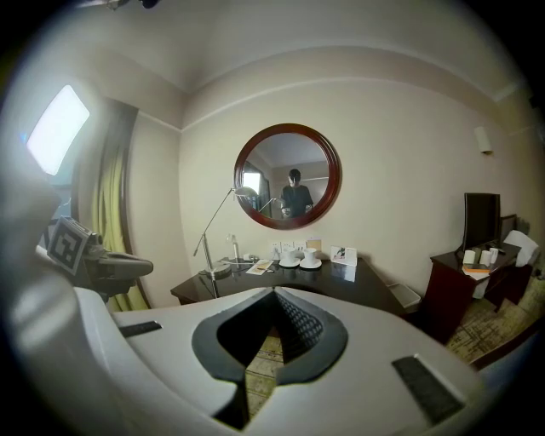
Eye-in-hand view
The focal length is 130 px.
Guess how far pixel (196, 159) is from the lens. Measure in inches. I'd say 45.5in.
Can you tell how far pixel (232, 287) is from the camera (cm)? Pixel (232, 287) sits about 64.3cm away.
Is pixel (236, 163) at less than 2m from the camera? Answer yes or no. yes
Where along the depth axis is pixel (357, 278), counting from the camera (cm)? Pixel (357, 278) sits about 57.2cm away.
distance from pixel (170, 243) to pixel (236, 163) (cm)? They're about 103.6cm apart.
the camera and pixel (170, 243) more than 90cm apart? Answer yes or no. yes
